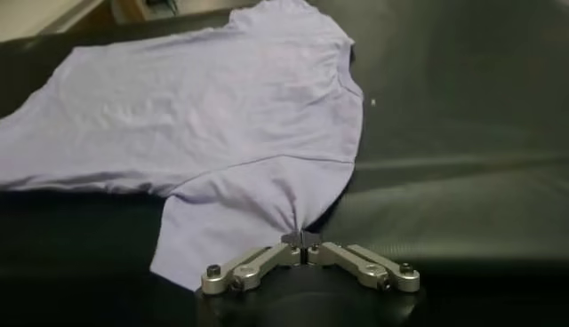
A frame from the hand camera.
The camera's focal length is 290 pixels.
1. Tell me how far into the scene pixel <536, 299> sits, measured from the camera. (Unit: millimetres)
198 millimetres
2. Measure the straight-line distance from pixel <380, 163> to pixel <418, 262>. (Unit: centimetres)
10.6 centimetres
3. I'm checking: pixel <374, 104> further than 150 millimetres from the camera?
yes
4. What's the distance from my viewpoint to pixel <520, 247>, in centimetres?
22.1 centimetres
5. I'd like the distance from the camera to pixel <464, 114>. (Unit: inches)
12.8 inches
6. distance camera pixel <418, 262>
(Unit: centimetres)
22.6 centimetres
